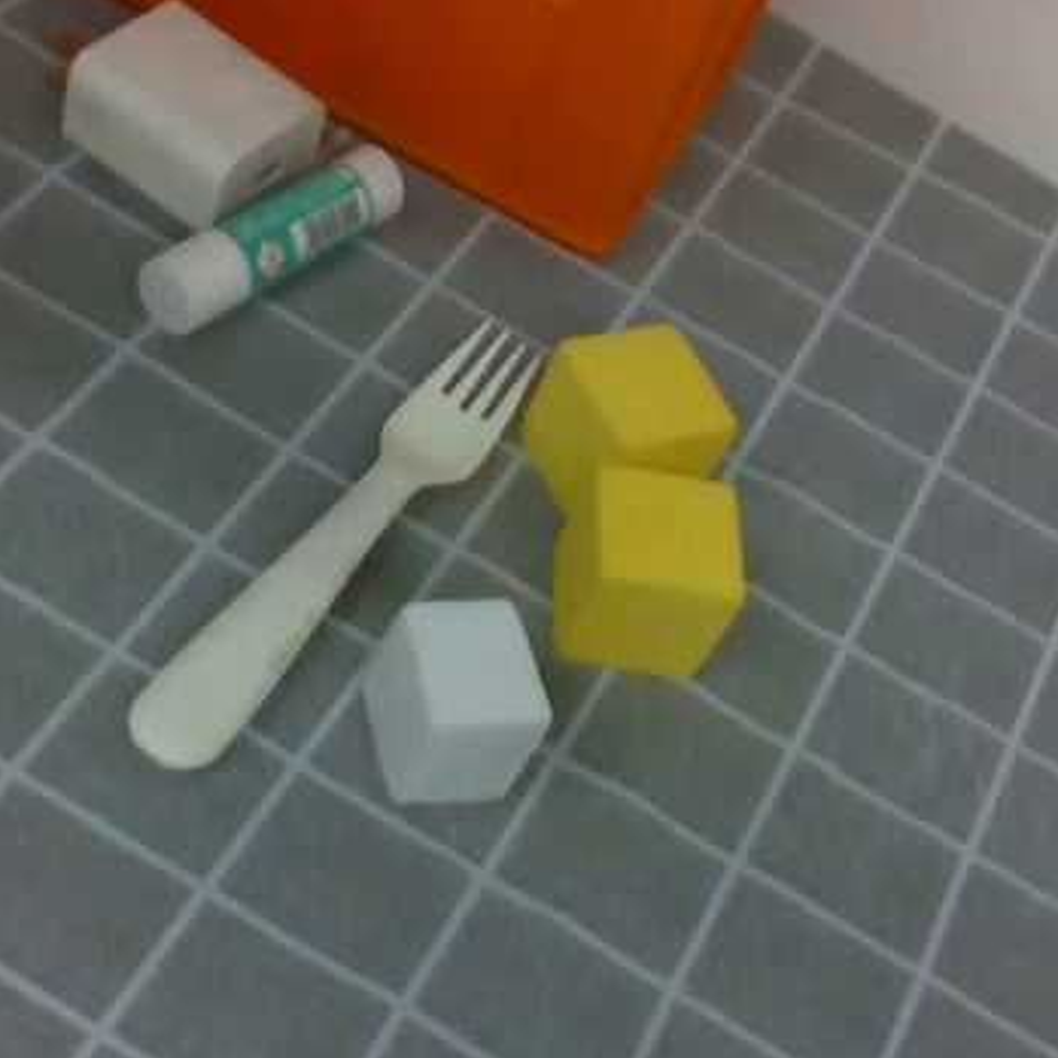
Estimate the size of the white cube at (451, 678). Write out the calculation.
Real size ≈ 4.6 cm
Edge pixels: (435, 602), (478, 801)
Size in the image = sqrt((478 - 435)^2 + (801 - 602)^2) = 204 px
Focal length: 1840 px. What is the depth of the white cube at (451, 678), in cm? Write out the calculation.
Depth = focal length * real size / size in the image = 1840 * 4.6 / 204 = 41.5 cm
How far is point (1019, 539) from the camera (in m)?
0.506
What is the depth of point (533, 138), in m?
0.502
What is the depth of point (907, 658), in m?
0.471
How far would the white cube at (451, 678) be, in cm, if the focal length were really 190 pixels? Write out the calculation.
Depth = focal length * real size / size in the image = 190 * 4.6 / 204 = 4.3 cm
